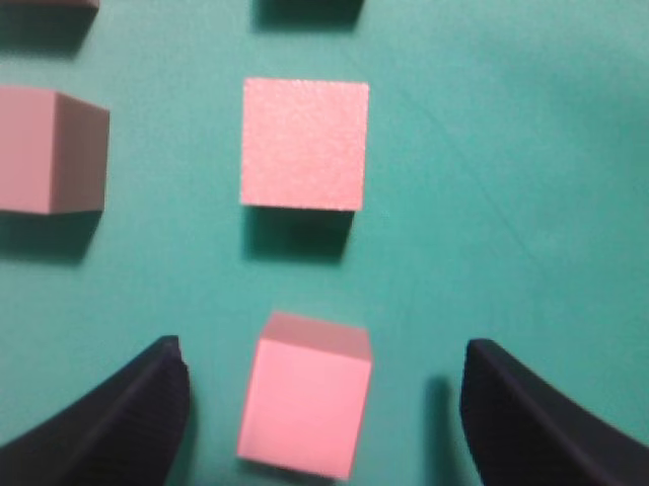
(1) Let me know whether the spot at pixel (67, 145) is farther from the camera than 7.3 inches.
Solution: no
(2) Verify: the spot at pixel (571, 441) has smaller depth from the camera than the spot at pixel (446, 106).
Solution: yes
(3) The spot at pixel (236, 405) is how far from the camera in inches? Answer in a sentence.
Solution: The camera is separated from the spot at pixel (236, 405) by 6 inches.
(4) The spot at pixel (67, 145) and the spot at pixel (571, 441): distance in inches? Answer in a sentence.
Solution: A straight line from the spot at pixel (67, 145) to the spot at pixel (571, 441) would be 5 inches long.
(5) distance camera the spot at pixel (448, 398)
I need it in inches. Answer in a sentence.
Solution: The range from the camera to the spot at pixel (448, 398) is 6 inches.
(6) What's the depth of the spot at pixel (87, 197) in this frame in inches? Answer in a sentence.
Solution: The spot at pixel (87, 197) is at a depth of 6 inches.
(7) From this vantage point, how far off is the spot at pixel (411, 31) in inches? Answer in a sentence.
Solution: The camera sees the spot at pixel (411, 31) at a depth of 6 inches.
